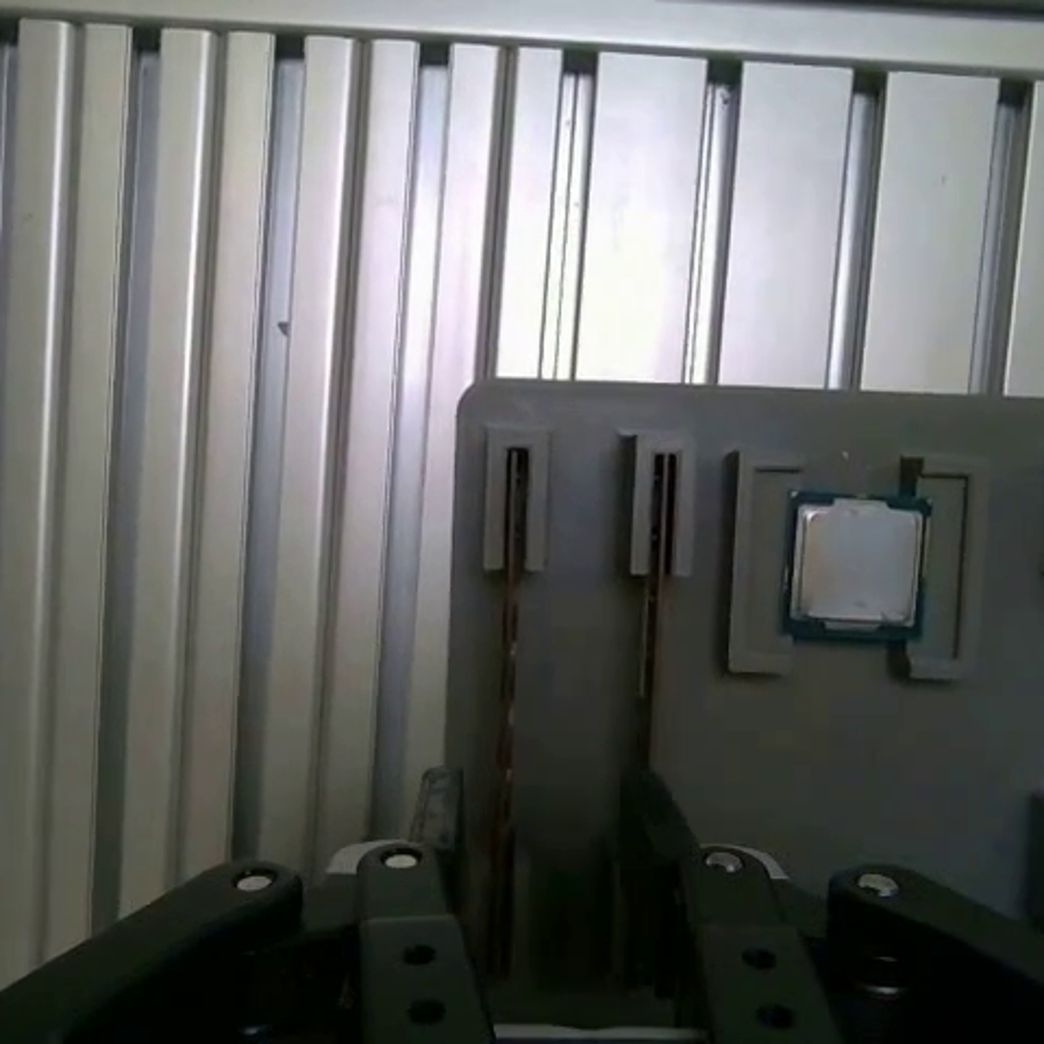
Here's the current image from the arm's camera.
Using clock directions with 12 straight ahead, is the grey plastic holder plate at <831, 755> nearer 9 o'clock or 3 o'clock for someone behind the camera facing the same way? Answer: 3 o'clock
Does the part of the grey plastic holder plate at <831, 755> lie within pixel columns 0 to width / 2? Answer: no
Which direction, right or left, would you tug the square silver processor to get it nearer the middle of the image? Answer: left
